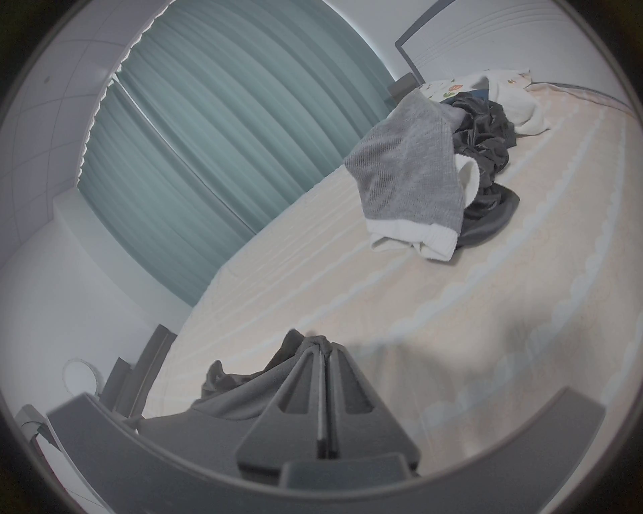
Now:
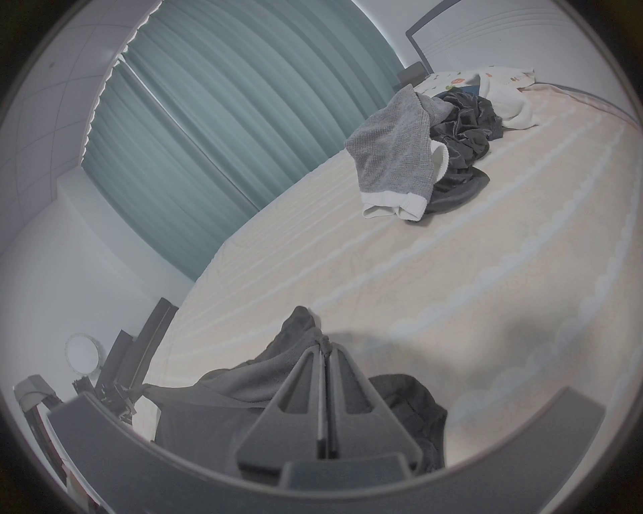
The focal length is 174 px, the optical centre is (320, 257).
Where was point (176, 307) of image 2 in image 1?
[174, 334]
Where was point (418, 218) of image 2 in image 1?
[447, 257]
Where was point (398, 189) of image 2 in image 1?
[416, 218]
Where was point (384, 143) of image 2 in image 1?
[392, 159]
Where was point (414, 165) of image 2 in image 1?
[435, 186]
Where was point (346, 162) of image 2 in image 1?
[344, 181]
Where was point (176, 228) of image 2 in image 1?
[172, 253]
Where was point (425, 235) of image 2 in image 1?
[456, 279]
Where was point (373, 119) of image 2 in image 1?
[376, 132]
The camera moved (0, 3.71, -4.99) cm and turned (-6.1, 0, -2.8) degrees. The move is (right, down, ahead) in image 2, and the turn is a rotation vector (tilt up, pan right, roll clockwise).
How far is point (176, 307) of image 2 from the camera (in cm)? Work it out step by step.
Same point in image 1: (174, 334)
Lens distortion: too large to triangulate
Estimated depth ≈ 181.0 cm
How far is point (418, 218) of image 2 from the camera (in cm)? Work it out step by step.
Same point in image 1: (447, 257)
Lens distortion: too large to triangulate
Estimated depth ≈ 18.4 cm
